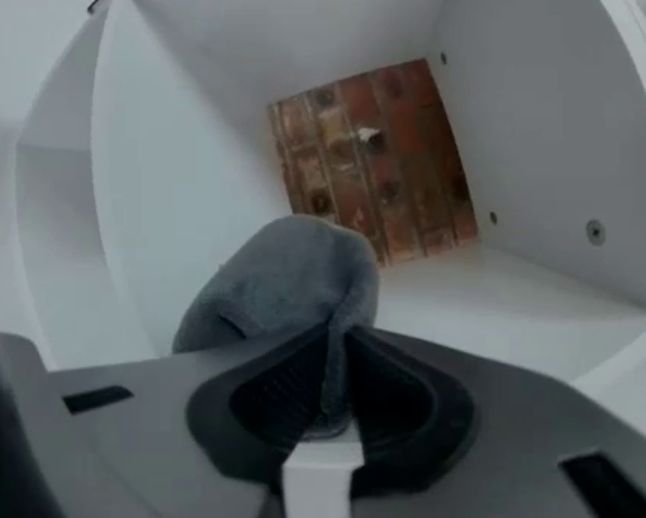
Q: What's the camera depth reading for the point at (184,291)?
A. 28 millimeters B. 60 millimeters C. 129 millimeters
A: C
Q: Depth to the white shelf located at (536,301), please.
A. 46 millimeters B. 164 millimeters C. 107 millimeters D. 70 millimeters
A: C
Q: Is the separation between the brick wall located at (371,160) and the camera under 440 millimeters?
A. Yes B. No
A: A
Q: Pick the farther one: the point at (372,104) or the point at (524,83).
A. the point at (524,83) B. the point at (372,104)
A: B
